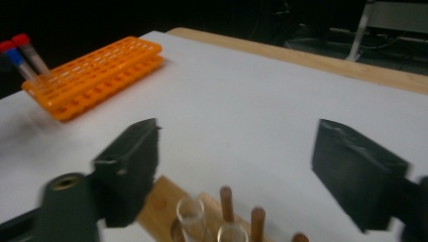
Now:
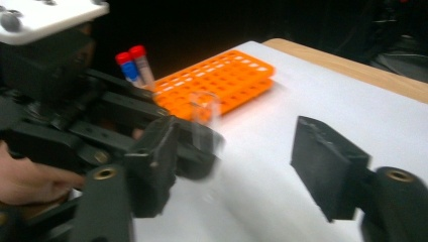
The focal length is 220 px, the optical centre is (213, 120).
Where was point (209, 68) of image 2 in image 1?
[106, 53]
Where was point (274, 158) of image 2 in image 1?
[160, 113]
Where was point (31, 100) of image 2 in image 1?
out of view
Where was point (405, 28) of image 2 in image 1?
[299, 18]
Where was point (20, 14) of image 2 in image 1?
out of view
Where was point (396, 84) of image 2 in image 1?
[261, 50]
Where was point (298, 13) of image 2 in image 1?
[210, 9]
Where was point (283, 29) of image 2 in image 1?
[200, 25]
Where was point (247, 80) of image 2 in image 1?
[137, 57]
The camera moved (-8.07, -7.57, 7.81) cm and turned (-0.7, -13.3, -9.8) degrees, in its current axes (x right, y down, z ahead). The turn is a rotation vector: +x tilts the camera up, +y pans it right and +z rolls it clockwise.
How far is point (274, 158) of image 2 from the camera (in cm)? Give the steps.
Same point in image 1: (160, 113)
Lens distortion: small
Corrected for the turn = (160, 113) rotated by (0.7, 13.3, 9.8) degrees = (214, 106)
Parallax in x = 214 - 274 = -60 px
Pixels from centre = 214 - 213 = 1 px
Depth = (focal length * move right - pixels from centre * move ahead) / parallax = (220 * (-8.07) - 1 * 7.81) / (-60) = (-1775.4 - 7.81) / (-60) = -1783.21 / (-60) = 29.7 cm
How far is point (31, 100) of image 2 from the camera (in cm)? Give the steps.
Same point in image 1: out of view, so can't triangulate
Depth by eye ~ 13.1 cm
